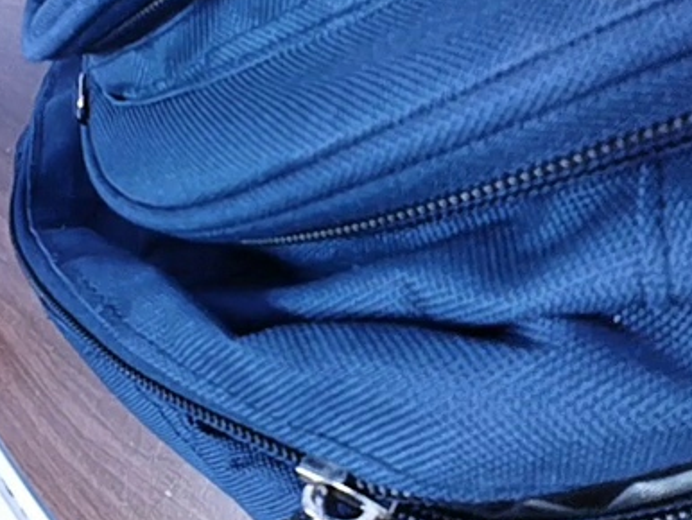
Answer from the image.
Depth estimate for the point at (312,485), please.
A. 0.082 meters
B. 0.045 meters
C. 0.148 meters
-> A.
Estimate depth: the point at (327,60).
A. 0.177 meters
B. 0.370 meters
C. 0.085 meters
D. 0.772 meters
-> C.
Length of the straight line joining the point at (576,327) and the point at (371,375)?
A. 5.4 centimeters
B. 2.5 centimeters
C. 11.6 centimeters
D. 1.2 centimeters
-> B.
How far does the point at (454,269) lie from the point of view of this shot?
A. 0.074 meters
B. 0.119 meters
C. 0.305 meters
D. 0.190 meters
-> A.
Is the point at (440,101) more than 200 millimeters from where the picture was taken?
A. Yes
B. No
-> B.
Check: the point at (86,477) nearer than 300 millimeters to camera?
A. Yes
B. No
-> A.
